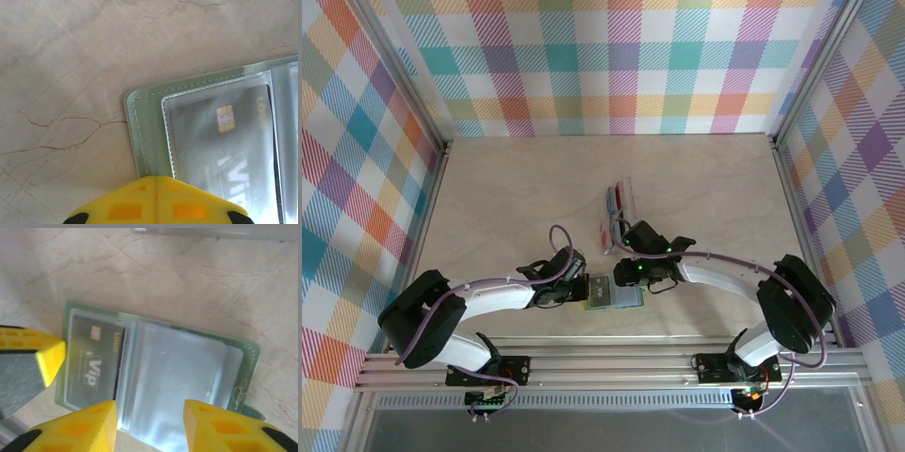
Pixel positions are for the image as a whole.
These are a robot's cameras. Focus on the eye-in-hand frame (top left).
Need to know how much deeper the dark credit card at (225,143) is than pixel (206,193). 2.7 cm
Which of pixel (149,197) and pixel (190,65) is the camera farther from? pixel (190,65)
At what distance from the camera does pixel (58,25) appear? 7.7 cm
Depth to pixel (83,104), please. 8.3 cm
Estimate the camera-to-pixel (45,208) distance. 8.3 cm
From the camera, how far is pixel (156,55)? 9.1 cm
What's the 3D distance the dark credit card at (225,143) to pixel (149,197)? 4.7 cm
